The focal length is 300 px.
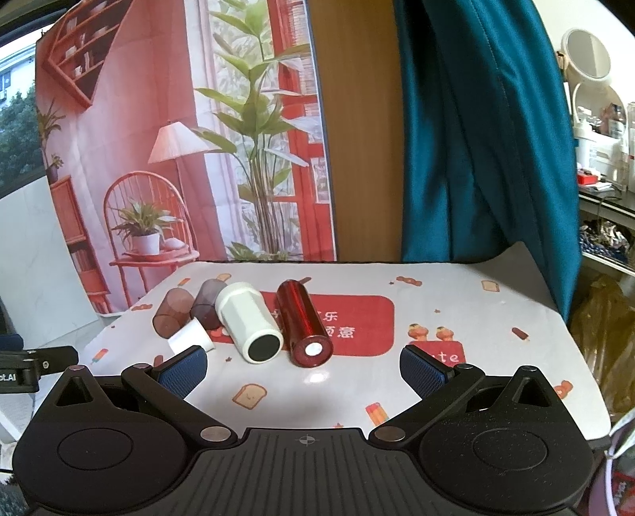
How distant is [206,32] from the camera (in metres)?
0.66

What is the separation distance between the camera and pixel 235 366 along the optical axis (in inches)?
18.08

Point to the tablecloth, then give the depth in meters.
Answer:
(457, 310), 0.514 meters

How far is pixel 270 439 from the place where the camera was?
2.16 inches

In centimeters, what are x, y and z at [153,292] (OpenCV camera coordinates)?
(-41.8, 4.4, 73.1)

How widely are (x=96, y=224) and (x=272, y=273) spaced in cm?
86.2

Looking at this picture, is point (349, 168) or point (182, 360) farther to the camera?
point (349, 168)

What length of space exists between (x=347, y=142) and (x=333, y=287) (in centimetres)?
40.8

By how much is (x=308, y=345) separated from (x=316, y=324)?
42mm

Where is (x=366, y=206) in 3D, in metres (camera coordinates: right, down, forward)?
(0.164, -0.191, 0.794)

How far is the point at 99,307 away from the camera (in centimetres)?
120.6

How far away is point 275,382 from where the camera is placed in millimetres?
423

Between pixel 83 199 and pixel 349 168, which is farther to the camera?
pixel 83 199

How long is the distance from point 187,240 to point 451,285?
0.88m

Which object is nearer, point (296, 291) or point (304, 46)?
point (296, 291)

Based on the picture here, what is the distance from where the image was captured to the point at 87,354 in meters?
0.50

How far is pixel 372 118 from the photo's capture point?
64.3 centimetres

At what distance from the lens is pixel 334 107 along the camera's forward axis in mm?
728
